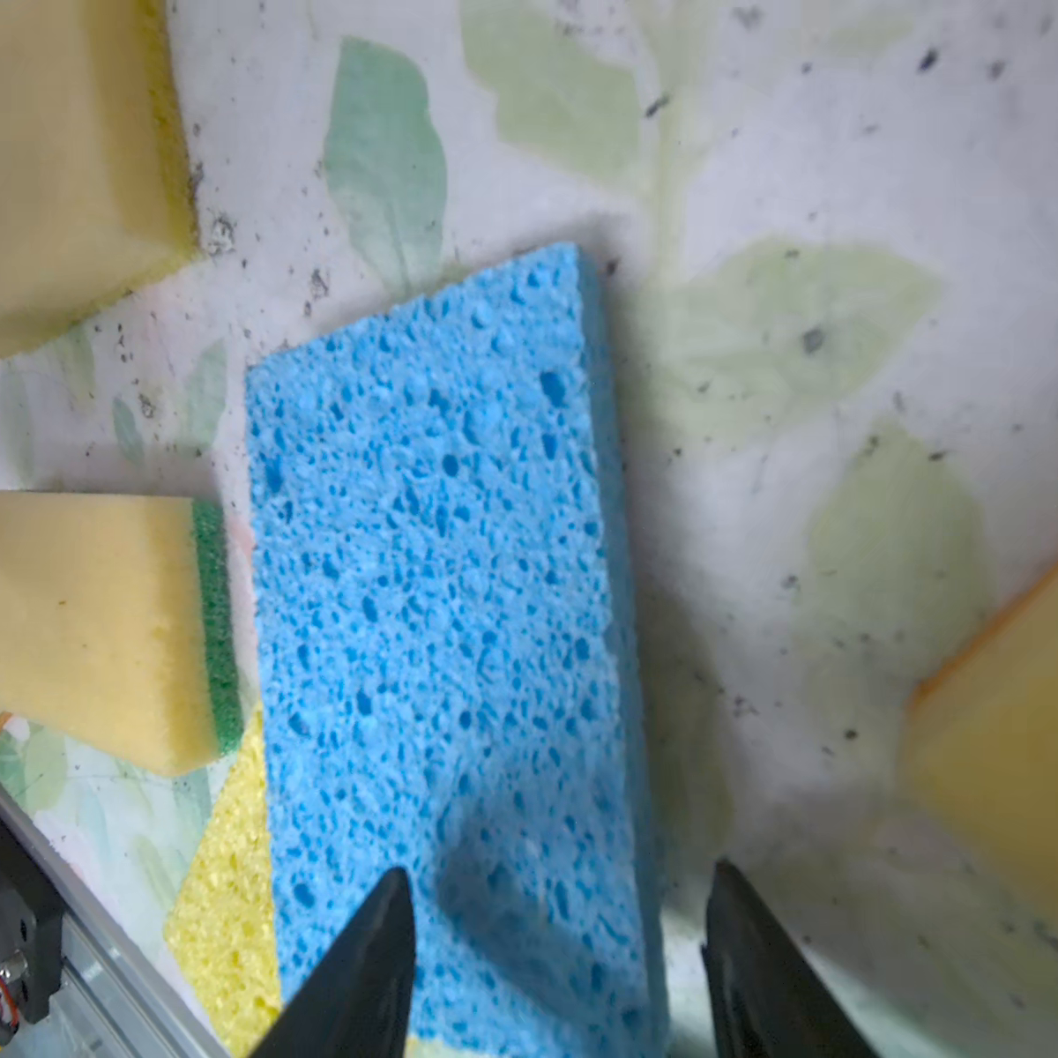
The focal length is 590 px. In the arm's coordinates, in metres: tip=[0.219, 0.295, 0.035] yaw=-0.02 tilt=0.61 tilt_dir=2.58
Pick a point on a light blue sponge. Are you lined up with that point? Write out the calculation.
Light blue sponge: pixel (455, 740)
Where the gripper would land if lowered straight down: (552, 899)
Offset right in the picture: about -0.017 m
Offset up in the picture: about 0.022 m
Picture right, in the arm's axes = (cos(yaw), sin(yaw)) = (cos(-0.02), sin(-0.02)) = (1.000, -0.020)
Picture up, in the arm's axes = (-sin(yaw), cos(yaw)) = (0.020, 1.000)
Move = offset right * picture right + offset up * picture up = -0.017 * (1.000, -0.020) + 0.022 * (0.020, 1.000) = (-0.017, 0.022) m
Goal = tip + move = (0.219, 0.295) + (-0.017, 0.022) = (0.202, 0.317) m
Length of the move = sqrt((-0.017)^2 + 0.022^2) = 0.028 m
Lined up (within 0.02 m)? 0.028 >= 0.02, so no
